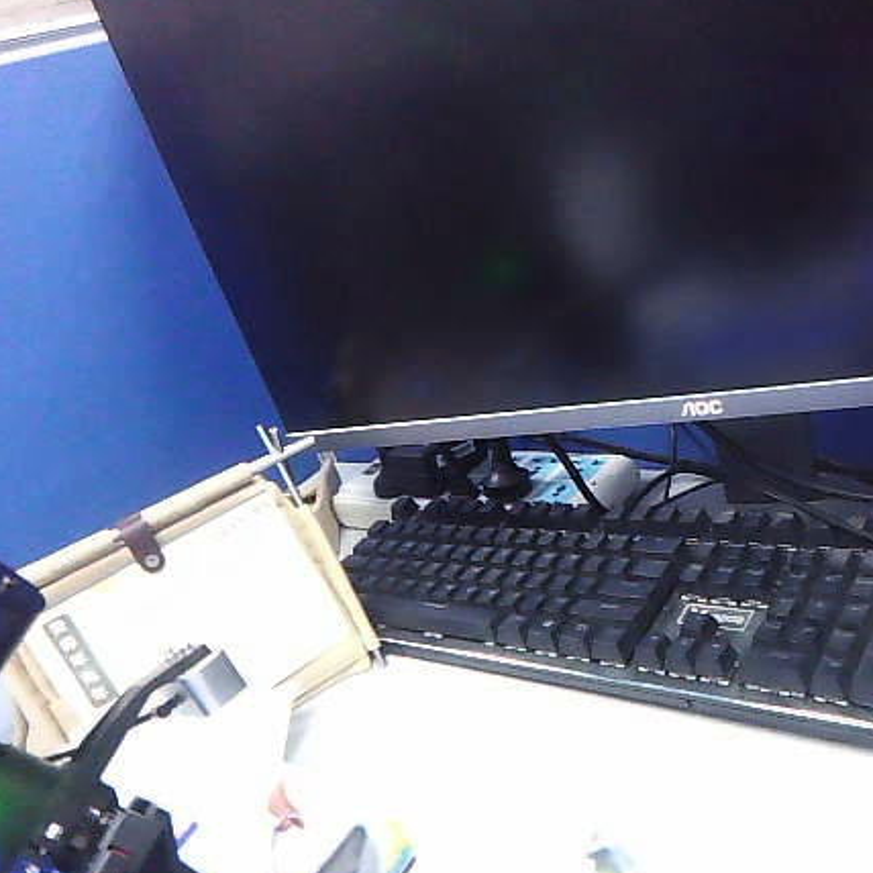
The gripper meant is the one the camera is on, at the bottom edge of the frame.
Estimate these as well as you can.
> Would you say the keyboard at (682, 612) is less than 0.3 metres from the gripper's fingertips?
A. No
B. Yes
A
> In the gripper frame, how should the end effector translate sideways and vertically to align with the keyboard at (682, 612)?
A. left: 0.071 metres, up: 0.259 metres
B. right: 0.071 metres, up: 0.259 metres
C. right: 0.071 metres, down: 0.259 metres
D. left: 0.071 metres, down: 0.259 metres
C
